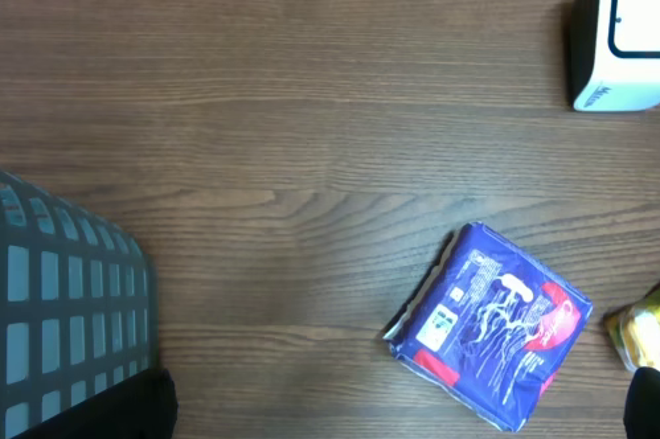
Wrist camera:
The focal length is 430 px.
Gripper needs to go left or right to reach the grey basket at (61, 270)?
Left.
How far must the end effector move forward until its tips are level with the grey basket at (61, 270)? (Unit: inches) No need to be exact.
5in in the pointing direction.
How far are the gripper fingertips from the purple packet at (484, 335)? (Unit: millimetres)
255mm in a straight line.
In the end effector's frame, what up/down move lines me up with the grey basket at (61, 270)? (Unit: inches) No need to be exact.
Shift 2in down.
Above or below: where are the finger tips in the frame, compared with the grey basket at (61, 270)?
The finger tips appear below the grey basket at (61, 270) in the frame.
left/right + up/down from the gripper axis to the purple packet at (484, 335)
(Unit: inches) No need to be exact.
It's 3in to the right and 6in down.
